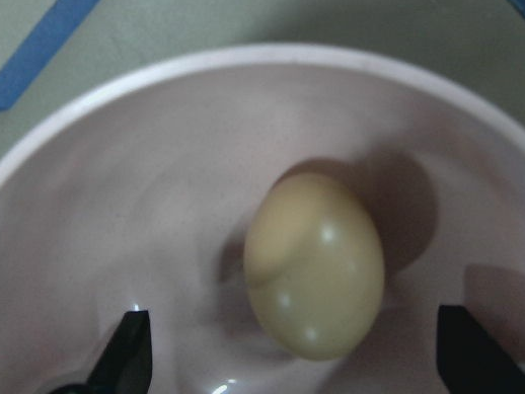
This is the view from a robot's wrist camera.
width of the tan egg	4 centimetres
